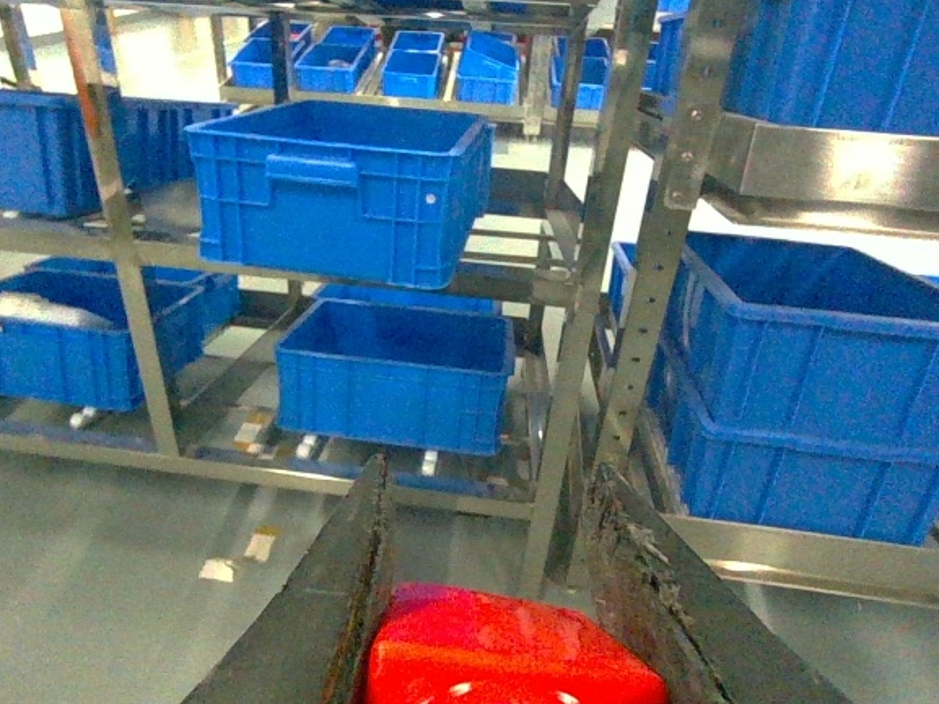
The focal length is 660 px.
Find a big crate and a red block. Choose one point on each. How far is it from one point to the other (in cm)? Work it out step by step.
Big crate: pixel (373, 373), depth ≈ 115.0 cm
Red block: pixel (453, 646), depth ≈ 7.3 cm
Offset across the image ≈ 9.9 cm
Depth offset = 115.0 - 7.3 = 107.7 cm
Total distance = √(offset across the image² + depth offset²) = √(9.9² + 107.7²) = 108.2 cm
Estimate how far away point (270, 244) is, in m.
0.799
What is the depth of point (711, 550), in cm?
96.4
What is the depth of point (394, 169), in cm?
72.6
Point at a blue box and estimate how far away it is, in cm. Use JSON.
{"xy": [80, 366], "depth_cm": 123.5}
